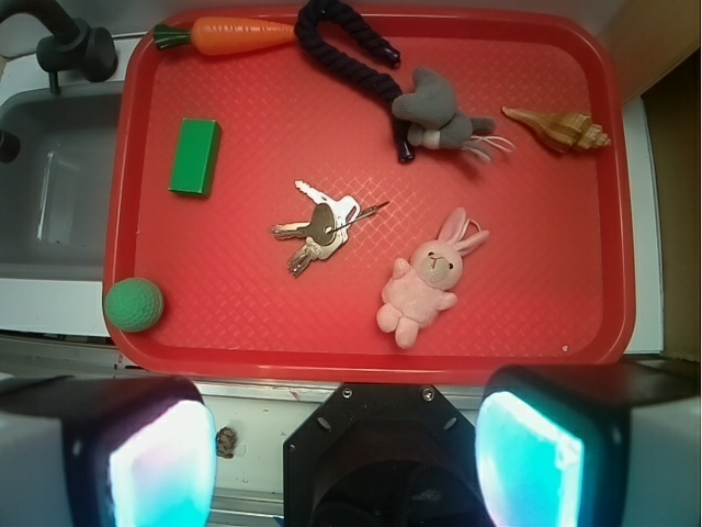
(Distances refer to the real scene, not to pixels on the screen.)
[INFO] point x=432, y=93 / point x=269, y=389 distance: 10 inches
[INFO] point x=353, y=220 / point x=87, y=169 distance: 9 inches
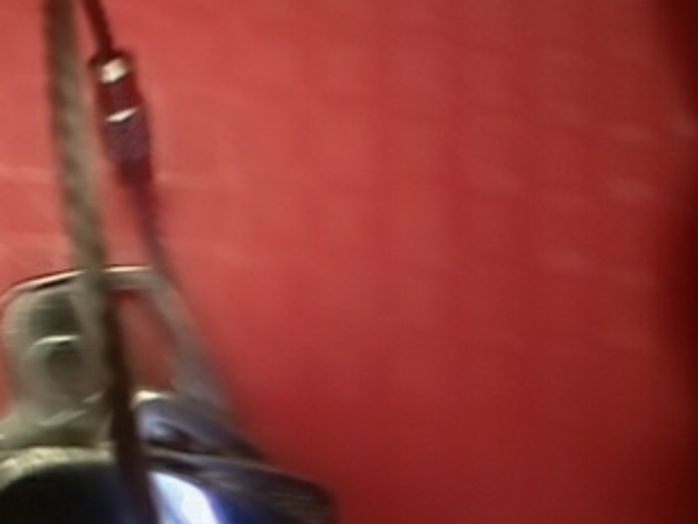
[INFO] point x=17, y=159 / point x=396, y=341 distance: 2 inches
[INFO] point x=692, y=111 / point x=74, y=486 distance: 3 inches
